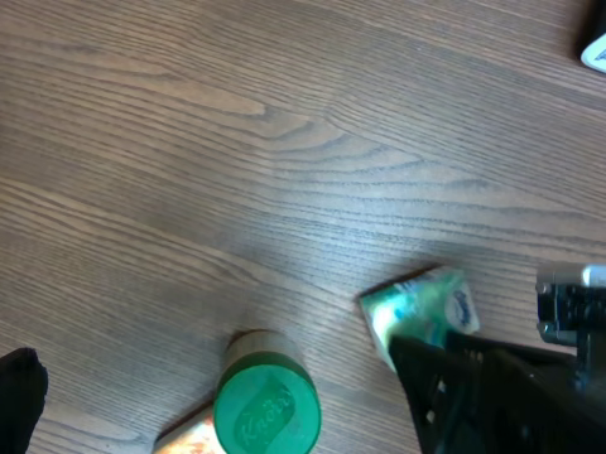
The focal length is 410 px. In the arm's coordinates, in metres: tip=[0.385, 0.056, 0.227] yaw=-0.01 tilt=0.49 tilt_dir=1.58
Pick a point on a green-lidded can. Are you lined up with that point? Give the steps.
Green-lidded can: pixel (265, 402)
Where the gripper would land: (244, 278)
Offset right in the image ≈ 0.014 m
Offset up in the image ≈ -0.066 m
Image right, in the arm's axes = (cos(yaw), sin(yaw)) = (cos(-0.01), sin(-0.01)) = (1.000, -0.010)
Image up, in the arm's axes = (-sin(yaw), cos(yaw)) = (0.010, 1.000)
Move = offset right · image right + offset up · image up = 0.014 · (1.000, -0.010) + (-0.066) · (0.010, 1.000) = (0.013, -0.066) m
New position = tip + move = (0.385, 0.056) + (0.013, -0.066) = (0.398, -0.010) m
Length of the move = √(0.013² + (-0.066)²) = 0.067 m
Lined up (within 0.02 m)? 0.067 ≥ 0.02, so no
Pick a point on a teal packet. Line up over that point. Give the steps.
Teal packet: pixel (417, 308)
Where the gripper would land: (244, 278)
Offset right in the image ≈ 0.125 m
Offset up in the image ≈ -0.018 m
Image right, in the arm's axes = (cos(yaw), sin(yaw)) = (cos(-0.01), sin(-0.01)) = (1.000, -0.010)
Image up, in the arm's axes = (-sin(yaw), cos(yaw)) = (0.010, 1.000)
Move = offset right · image right + offset up · image up = 0.125 · (1.000, -0.010) + (-0.018) · (0.010, 1.000) = (0.125, -0.019) m
New position = tip + move = (0.385, 0.056) + (0.125, -0.019) = (0.510, 0.037) m
Length of the move = √(0.125² + (-0.019)²) = 0.126 m
Lined up before moving (within 0.02 m)? 0.126 ≥ 0.02, so no
